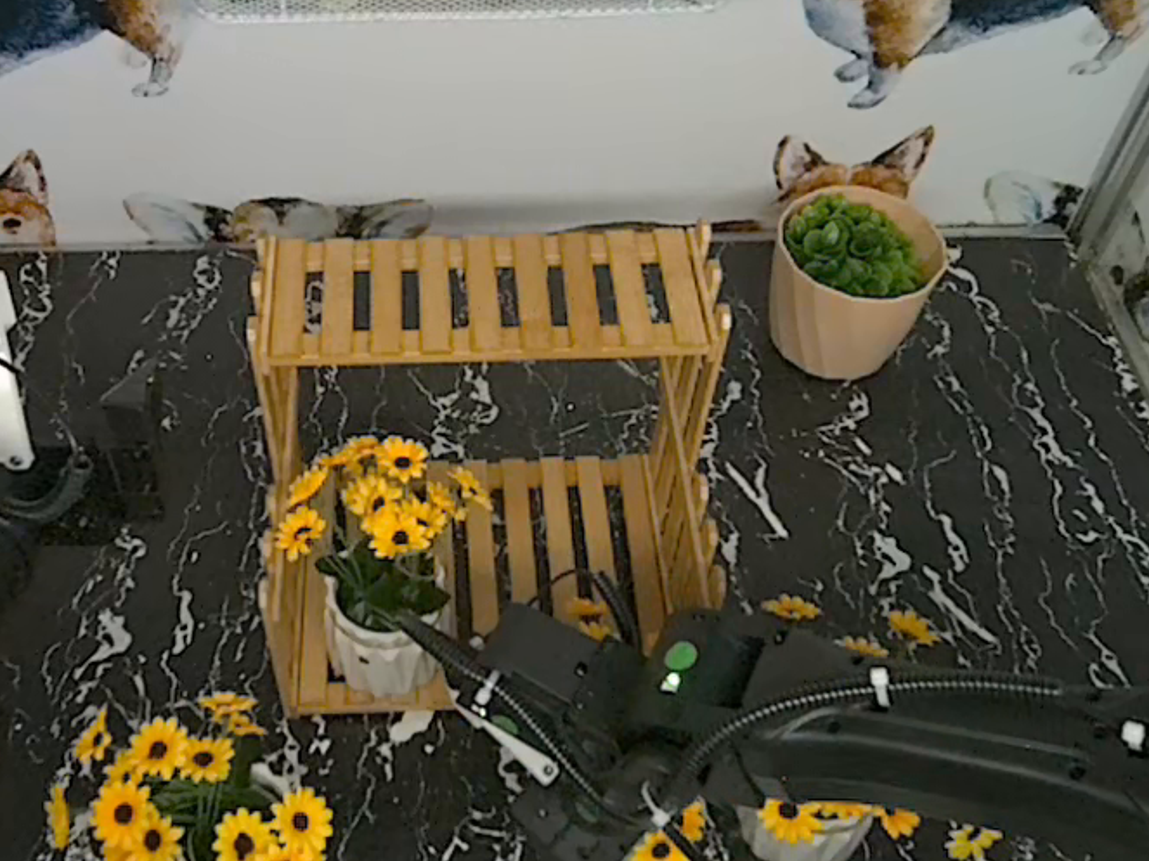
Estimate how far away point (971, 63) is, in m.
1.139
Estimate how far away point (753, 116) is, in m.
1.179
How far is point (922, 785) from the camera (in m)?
0.519
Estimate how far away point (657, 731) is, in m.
0.588
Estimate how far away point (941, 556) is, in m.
1.018
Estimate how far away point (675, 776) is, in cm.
57.2
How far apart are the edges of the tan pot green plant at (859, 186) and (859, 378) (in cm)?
16.6
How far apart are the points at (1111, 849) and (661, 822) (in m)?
0.179
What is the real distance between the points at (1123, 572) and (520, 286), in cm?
56.2
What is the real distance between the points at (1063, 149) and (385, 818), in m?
0.871
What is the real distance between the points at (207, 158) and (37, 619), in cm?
45.8
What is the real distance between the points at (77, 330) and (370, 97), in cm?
34.1
